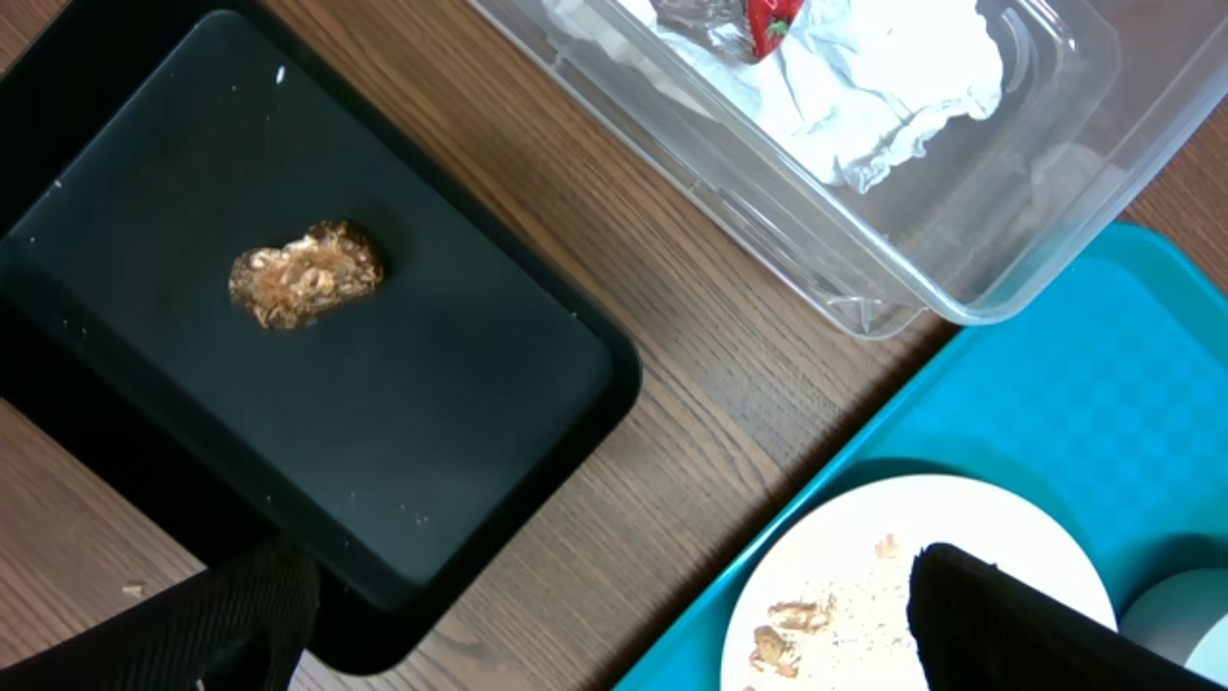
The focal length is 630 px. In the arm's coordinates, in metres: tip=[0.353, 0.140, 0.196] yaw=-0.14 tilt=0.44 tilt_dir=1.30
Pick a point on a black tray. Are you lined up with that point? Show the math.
Black tray: at (377, 432)
Going straight down, the gripper lands at: (588, 409)
Gap right in the image ≈ -0.100 m
Gap up in the image ≈ -0.011 m
Image right, in the arm's axes = (cos(yaw), sin(yaw)) = (cos(-0.14), sin(-0.14)) = (0.990, -0.140)
Image up, in the arm's axes = (-sin(yaw), cos(yaw)) = (0.140, 0.990)
Move = gap right * image right + gap up * image up = -0.100 * (0.990, -0.140) + (-0.011) * (0.140, 0.990) = (-0.101, 0.003) m
Target = tip + move = (0.353, 0.140) + (-0.101, 0.003) = (0.252, 0.143) m
Length of the move = sqrt((-0.101)^2 + 0.003^2) = 0.101 m
Lined up (within 0.02 m)? 0.101 >= 0.02, so no
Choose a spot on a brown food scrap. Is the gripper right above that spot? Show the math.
Brown food scrap: at (296, 281)
Going straight down, the gripper lands at: (588, 409)
Gap right in the image ≈ -0.129 m
Gap up in the image ≈ 0.059 m
Image right, in the arm's axes = (cos(yaw), sin(yaw)) = (cos(-0.14), sin(-0.14)) = (0.990, -0.140)
Image up, in the arm's axes = (-sin(yaw), cos(yaw)) = (0.140, 0.990)
Move = gap right * image right + gap up * image up = -0.129 * (0.990, -0.140) + 0.059 * (0.140, 0.990) = (-0.119, 0.076) m
Target = tip + move = (0.353, 0.140) + (-0.119, 0.076) = (0.234, 0.216) m
Length of the move = sqrt((-0.119)^2 + 0.076^2) = 0.141 m
Lined up (within 0.02 m)? 0.141 >= 0.02, so no
